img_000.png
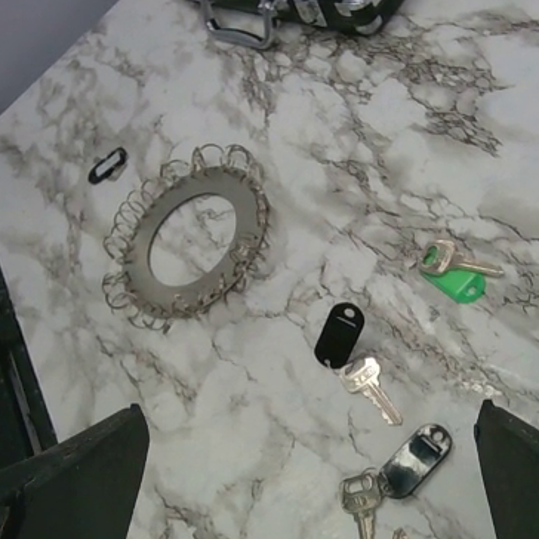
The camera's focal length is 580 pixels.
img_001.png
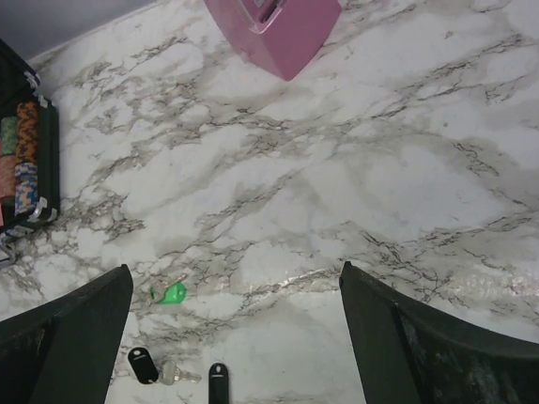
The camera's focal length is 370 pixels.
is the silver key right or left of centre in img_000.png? right
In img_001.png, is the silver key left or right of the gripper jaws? left
